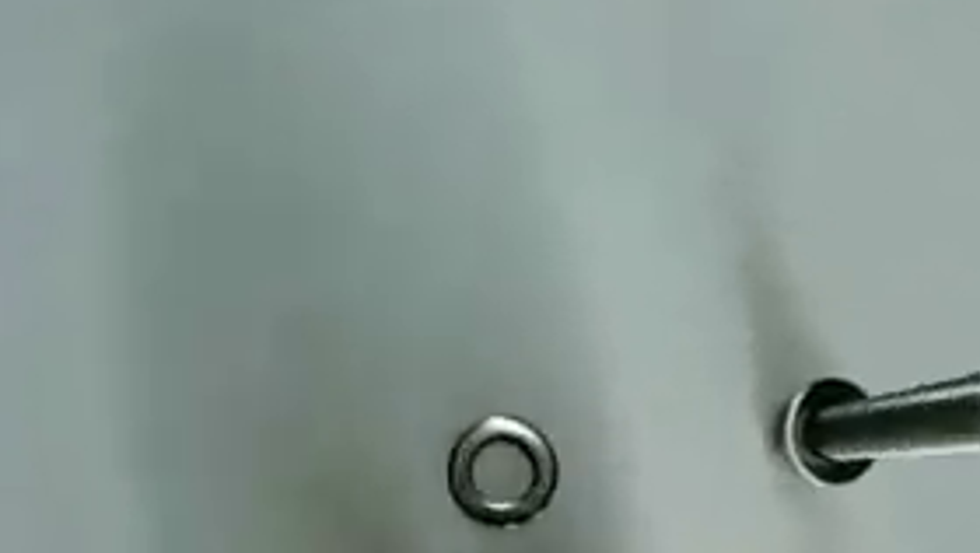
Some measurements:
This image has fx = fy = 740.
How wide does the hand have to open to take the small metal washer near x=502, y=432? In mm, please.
Around 19 mm

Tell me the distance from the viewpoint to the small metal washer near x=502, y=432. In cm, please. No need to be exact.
Around 13 cm

